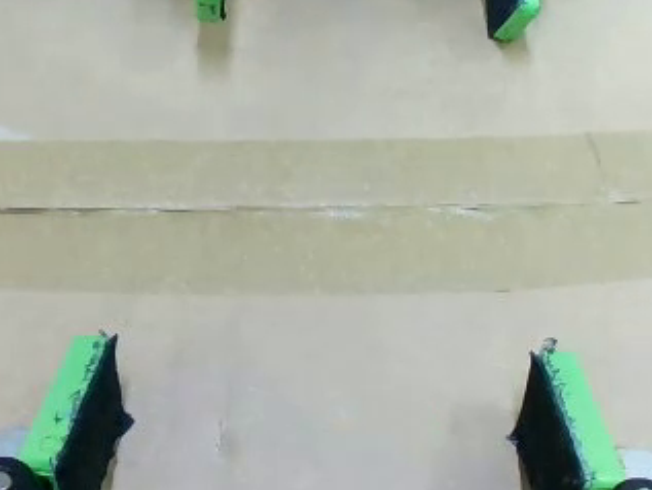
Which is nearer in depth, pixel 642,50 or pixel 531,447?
Pixel 531,447.
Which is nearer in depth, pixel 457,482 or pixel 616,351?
Pixel 457,482.
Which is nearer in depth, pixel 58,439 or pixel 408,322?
Pixel 58,439.
